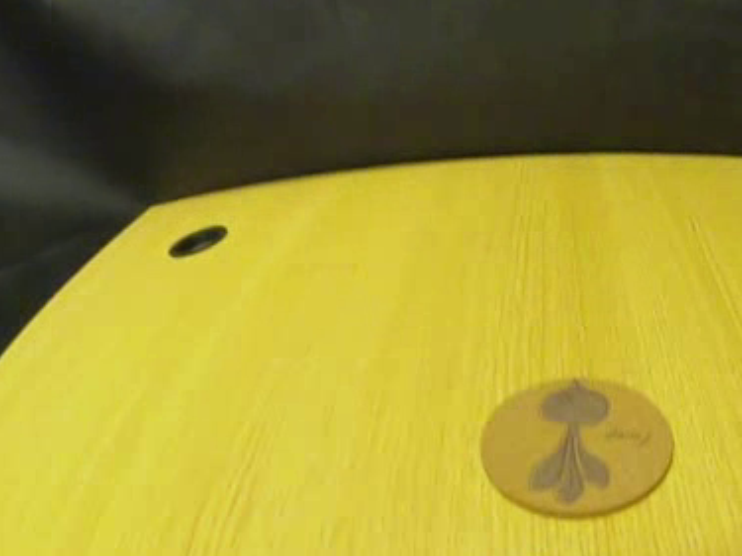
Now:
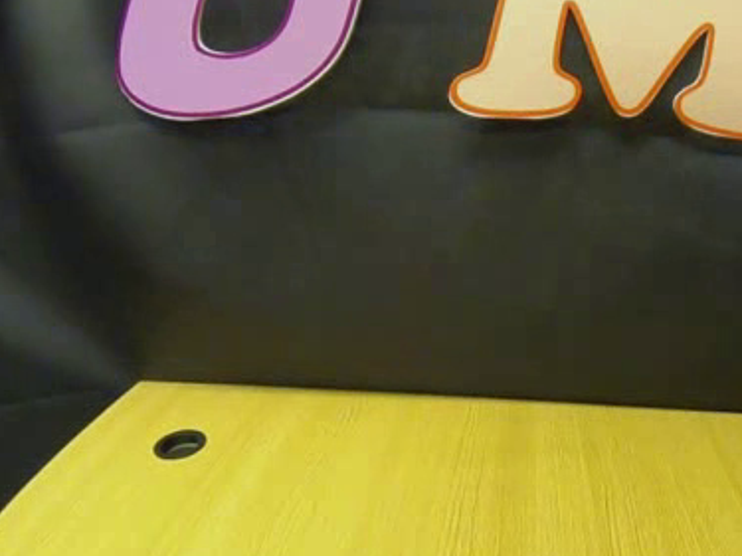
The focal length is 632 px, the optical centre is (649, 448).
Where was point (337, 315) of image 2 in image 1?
[367, 95]
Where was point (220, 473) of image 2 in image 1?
[242, 260]
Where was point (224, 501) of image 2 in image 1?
[246, 285]
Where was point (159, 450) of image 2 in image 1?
[174, 252]
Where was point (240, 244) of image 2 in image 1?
[255, 41]
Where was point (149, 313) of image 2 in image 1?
[156, 137]
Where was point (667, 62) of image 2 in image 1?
out of view
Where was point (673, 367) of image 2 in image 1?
out of view
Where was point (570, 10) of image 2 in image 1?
out of view
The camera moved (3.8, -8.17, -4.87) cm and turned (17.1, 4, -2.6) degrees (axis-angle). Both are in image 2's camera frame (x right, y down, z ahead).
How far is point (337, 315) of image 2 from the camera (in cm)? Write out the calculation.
In image 1: (367, 95)
Lens distortion: too large to triangulate
Estimated depth ≈ 58.4 cm
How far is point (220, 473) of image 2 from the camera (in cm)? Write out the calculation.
In image 1: (242, 260)
Lens distortion: too large to triangulate
Estimated depth ≈ 42.7 cm
